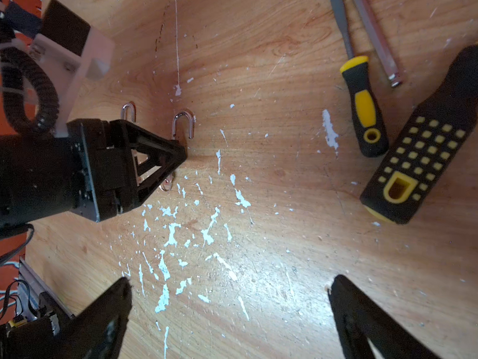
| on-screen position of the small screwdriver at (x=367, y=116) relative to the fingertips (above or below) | Above. |
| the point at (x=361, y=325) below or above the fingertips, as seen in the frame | Below. |
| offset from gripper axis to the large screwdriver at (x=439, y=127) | 10 cm right, 6 cm up. |
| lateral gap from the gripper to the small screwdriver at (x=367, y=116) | 8 cm right. |
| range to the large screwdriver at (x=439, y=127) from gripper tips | 12 cm. |
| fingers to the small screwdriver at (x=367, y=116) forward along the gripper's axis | 6 cm. |
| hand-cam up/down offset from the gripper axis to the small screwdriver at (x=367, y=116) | 6 cm up. |
